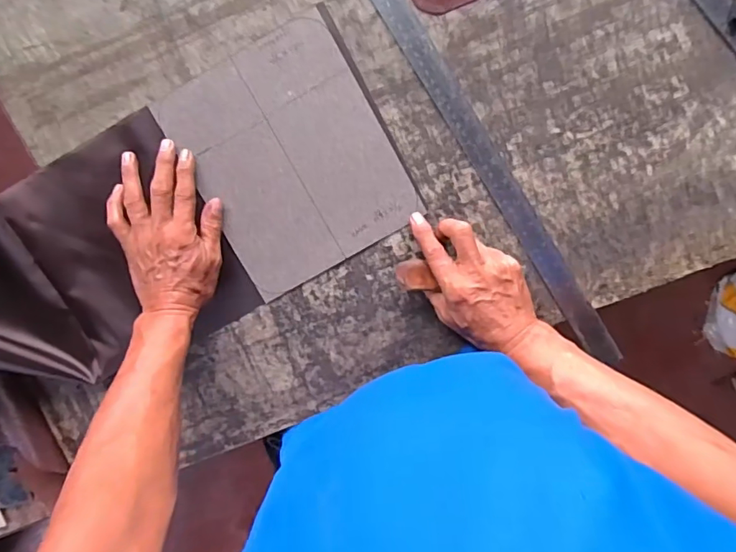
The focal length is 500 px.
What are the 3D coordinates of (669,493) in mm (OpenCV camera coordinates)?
(181, 130, 320)

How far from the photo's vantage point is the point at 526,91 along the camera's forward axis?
0.493m

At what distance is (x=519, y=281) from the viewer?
0.480 m

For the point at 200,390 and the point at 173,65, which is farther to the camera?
the point at 200,390

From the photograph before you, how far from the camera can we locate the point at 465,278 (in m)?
0.466

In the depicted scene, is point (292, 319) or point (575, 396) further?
point (292, 319)

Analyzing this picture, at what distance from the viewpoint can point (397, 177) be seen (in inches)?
19.71

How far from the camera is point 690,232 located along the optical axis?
1.731ft

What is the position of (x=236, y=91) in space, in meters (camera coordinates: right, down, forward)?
(-0.130, -0.182, 0.474)

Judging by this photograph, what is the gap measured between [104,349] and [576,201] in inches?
20.20

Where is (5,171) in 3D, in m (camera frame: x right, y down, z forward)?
(-0.375, -0.109, 0.494)

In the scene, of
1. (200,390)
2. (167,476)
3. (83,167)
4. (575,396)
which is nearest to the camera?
(167,476)

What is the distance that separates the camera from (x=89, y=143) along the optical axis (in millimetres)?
476

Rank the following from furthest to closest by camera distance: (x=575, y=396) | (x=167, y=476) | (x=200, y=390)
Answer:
(x=200, y=390), (x=575, y=396), (x=167, y=476)

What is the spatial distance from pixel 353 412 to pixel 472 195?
26.0cm

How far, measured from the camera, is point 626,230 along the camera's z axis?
524 millimetres

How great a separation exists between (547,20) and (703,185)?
0.230 meters

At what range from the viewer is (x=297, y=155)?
0.491 m

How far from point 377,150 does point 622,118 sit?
0.246 meters

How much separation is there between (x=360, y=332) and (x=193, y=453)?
230 mm

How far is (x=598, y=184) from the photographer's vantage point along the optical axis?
514 mm

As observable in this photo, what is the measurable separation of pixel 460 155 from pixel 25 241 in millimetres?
448

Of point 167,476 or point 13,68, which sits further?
point 13,68
